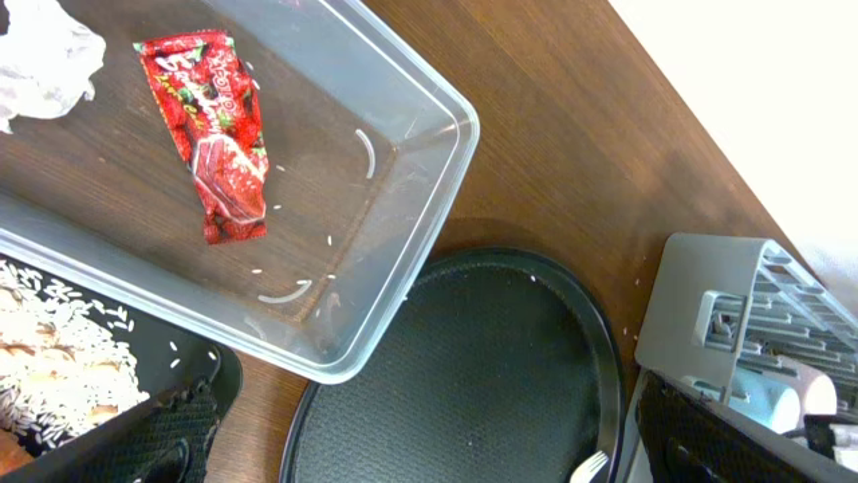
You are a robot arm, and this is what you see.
Input: how far do I still have to push forward to be even with the crumpled tissue at <48, 54>
A. 605 mm B. 1093 mm C. 185 mm D. 335 mm
Output: C
Input: Before grasping the crumpled tissue at <48, 54>, what lateral and vertical alignment move is needed?
A. left 207 mm and up 61 mm B. right 207 mm and down 61 mm C. right 207 mm and up 61 mm D. left 207 mm and down 61 mm
Output: A
